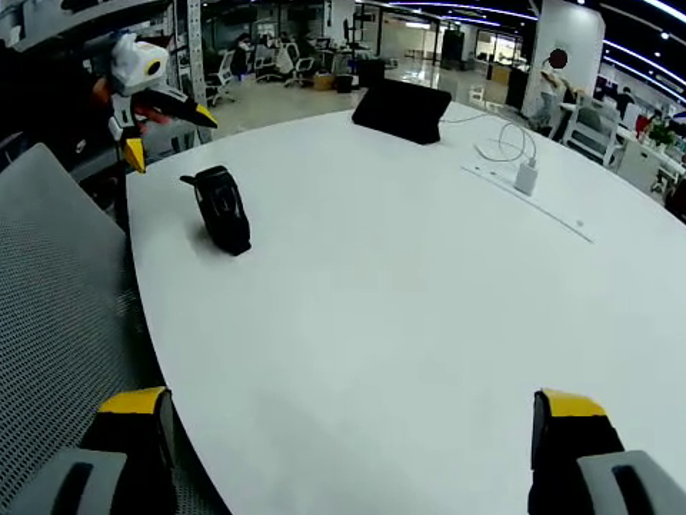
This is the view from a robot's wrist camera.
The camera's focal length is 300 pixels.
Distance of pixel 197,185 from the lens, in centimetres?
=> Roughly 31.4cm.
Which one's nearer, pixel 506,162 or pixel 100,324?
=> Pretty sure it's pixel 100,324.
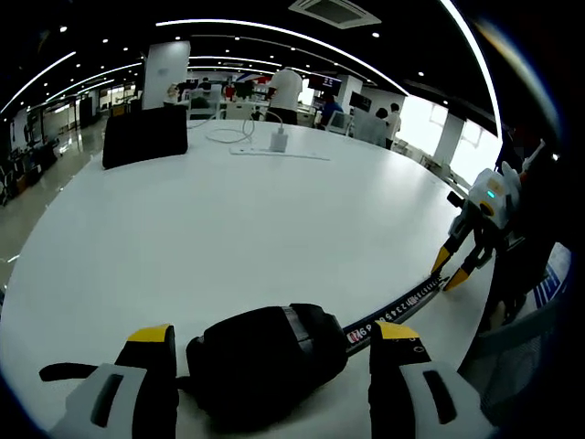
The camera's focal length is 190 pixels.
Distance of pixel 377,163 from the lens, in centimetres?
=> Roughly 74.0cm.
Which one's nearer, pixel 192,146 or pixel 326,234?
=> Pretty sure it's pixel 326,234.
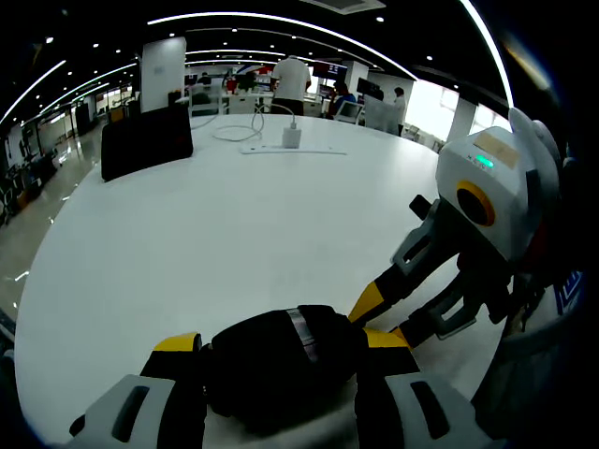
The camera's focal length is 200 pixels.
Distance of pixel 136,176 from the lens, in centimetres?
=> Roughly 31.2cm.
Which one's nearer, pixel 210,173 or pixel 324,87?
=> Pretty sure it's pixel 210,173.
